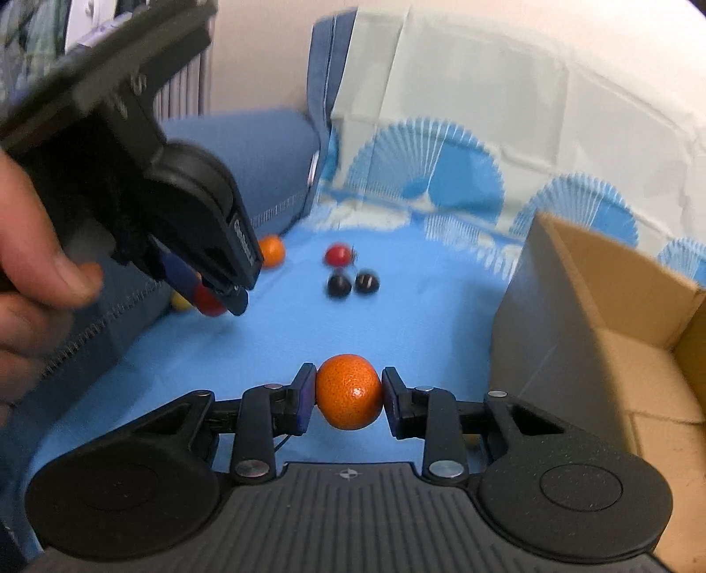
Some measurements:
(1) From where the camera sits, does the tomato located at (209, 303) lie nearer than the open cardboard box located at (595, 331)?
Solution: no
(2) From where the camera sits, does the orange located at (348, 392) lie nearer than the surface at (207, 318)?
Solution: yes
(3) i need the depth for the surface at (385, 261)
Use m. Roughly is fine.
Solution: Close to 0.43 m.
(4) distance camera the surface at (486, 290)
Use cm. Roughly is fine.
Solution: Roughly 40 cm.
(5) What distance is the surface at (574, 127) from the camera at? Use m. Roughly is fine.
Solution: Approximately 0.42 m.
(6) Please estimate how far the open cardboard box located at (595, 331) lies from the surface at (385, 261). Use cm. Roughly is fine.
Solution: Somewhere around 32 cm.
